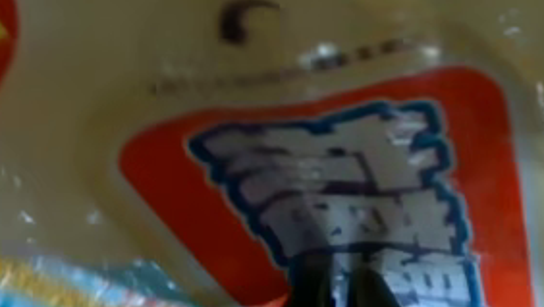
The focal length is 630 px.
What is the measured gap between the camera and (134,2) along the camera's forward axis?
0.296 feet

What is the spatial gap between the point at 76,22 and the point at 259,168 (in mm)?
35

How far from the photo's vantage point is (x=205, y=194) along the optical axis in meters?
0.103

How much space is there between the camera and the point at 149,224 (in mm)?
109

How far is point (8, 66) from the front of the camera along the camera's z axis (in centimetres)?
9.8

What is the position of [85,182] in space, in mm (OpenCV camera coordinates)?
(-30, 4, 108)

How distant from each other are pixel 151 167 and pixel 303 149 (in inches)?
0.99

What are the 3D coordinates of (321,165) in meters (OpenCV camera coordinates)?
(0.008, 0.002, 0.096)

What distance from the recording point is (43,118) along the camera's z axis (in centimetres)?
10.3

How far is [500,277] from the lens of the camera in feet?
0.348

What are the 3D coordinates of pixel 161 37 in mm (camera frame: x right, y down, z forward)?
(-16, -17, 92)

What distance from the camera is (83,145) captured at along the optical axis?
10.5cm

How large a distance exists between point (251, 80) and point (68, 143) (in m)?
0.034

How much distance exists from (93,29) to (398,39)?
0.045 m

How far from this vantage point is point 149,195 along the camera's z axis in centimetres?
10.6

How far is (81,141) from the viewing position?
104 millimetres

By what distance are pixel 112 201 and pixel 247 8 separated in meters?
0.042

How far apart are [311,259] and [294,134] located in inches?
0.88
